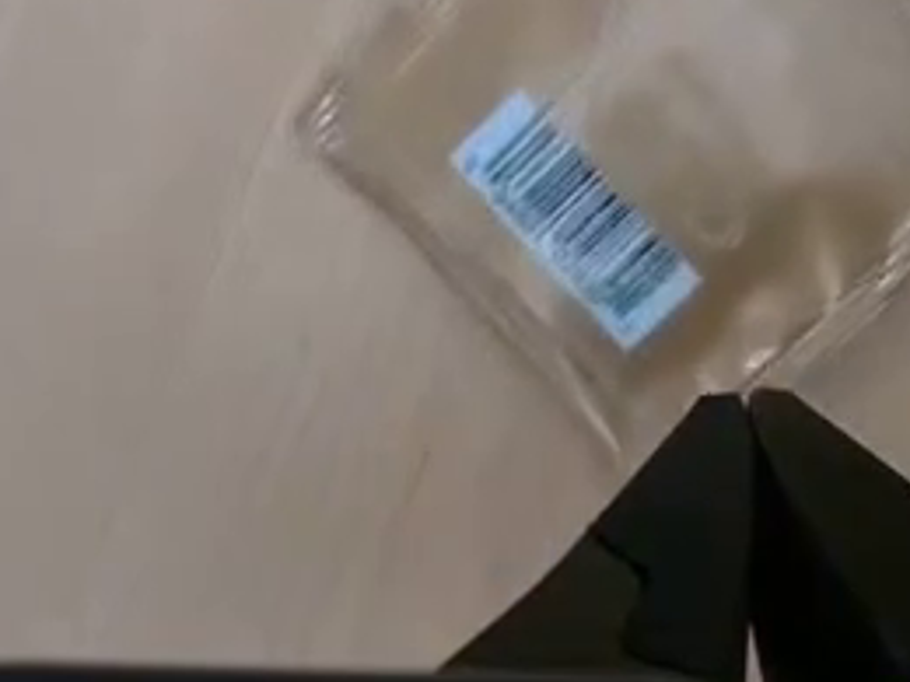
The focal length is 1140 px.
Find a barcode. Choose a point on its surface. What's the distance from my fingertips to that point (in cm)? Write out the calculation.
Where the fingertips would meet: pixel (713, 451), depth ~ 11.0 cm
Barcode: pixel (586, 236), depth ~ 13.9 cm
Forward = object depth - fingertip depth = 13.9 - 11.0 = 2.9 cm
Right of the fingertips ~ -1.3 cm
Down from the fingertips ~ -2.1 cm
Straight-line distance = sqrt(forward**2 + right**2 + down**2) = sqrt(2.9**2 + (-1.3)**2 + (-2.1)**2) = 3.8 cm
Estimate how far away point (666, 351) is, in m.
0.139
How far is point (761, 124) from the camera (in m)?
0.141
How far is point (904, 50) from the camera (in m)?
0.142
